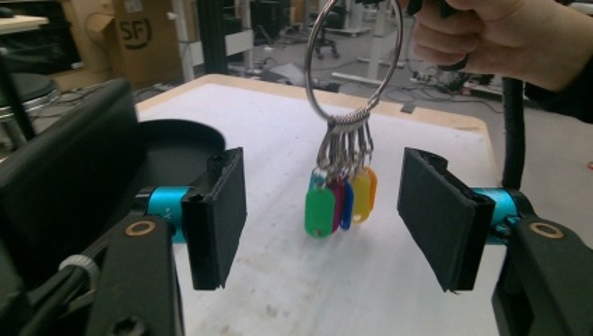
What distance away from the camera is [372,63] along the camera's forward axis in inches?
103.13

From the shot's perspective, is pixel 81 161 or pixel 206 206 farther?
pixel 81 161

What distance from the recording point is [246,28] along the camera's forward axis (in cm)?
255.1

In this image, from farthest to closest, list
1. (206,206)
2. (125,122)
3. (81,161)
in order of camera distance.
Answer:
(125,122)
(81,161)
(206,206)

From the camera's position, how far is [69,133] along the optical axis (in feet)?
0.728

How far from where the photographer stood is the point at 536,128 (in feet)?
7.079

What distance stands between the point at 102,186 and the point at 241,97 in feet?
1.064

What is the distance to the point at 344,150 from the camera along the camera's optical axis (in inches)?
8.50

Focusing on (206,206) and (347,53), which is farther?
(347,53)

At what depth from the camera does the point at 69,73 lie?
7.237 ft

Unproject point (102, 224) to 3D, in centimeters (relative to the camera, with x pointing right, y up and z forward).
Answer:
(-17.0, -5.0, 26.5)

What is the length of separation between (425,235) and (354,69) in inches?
123.73

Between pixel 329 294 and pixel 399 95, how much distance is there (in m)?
2.569

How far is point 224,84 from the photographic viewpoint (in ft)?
2.111

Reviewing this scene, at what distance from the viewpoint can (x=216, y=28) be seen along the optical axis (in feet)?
4.177

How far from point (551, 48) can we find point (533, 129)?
2419 mm

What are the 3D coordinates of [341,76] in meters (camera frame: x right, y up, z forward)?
(0.412, 0.834, 2.765)
